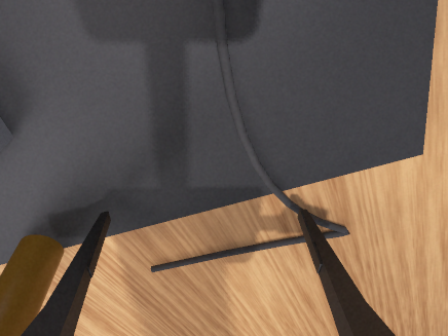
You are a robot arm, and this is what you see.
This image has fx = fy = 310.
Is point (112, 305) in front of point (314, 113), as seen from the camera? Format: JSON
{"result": false}
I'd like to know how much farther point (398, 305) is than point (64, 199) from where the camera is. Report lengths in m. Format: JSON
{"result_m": 0.088}
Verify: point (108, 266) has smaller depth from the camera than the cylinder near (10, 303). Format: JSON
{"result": false}
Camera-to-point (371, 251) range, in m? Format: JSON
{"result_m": 0.199}
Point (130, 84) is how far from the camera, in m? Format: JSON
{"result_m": 0.120}
